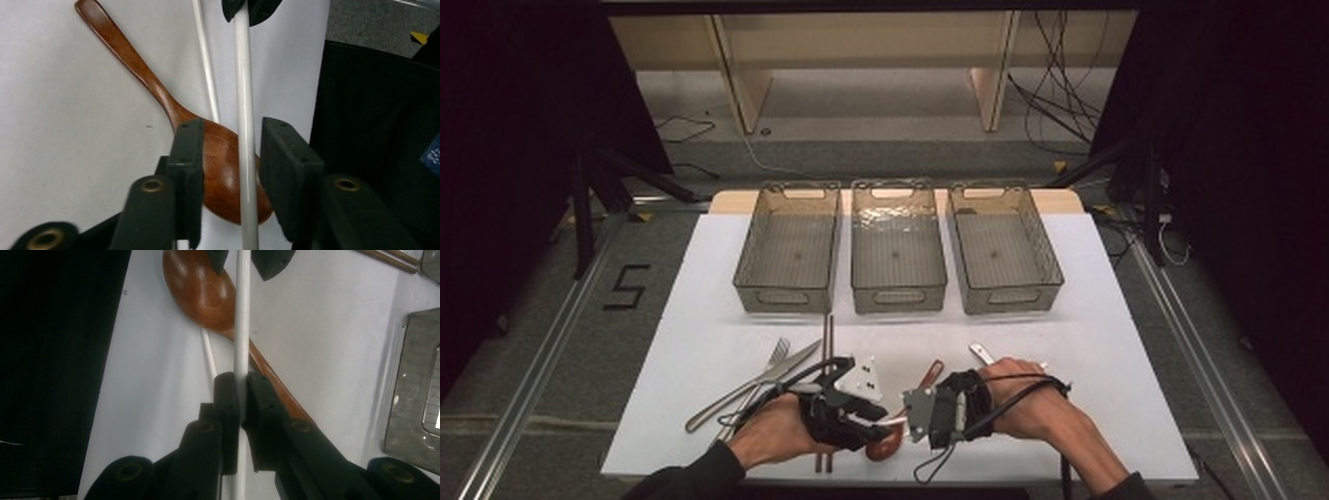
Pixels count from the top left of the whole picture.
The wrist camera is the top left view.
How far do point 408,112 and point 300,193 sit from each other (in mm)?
224

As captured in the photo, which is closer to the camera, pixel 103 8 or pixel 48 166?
pixel 48 166

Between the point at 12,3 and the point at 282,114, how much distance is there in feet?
0.661

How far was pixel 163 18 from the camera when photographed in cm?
19.4

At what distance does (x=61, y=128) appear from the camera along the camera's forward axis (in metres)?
0.162

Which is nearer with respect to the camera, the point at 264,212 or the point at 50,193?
the point at 264,212

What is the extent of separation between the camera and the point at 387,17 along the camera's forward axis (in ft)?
3.582

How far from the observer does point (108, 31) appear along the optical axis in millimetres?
178

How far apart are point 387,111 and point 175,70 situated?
0.195 meters

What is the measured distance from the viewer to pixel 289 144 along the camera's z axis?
0.284ft

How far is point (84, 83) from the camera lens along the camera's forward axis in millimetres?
172

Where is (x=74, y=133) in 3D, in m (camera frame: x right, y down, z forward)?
(-0.088, 0.005, 0.162)

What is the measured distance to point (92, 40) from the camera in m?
0.182

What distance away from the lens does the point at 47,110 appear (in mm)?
164

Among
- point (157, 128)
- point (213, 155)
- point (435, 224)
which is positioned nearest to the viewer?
point (213, 155)

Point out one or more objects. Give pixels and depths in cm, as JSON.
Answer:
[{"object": "held chopstick", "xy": [243, 96], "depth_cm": 9.5}, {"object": "brown wooden spoon", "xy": [130, 64], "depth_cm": 17.2}]

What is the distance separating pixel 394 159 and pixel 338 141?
4.3cm

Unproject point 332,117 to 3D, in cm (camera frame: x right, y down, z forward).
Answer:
(9.7, -0.6, 24.3)
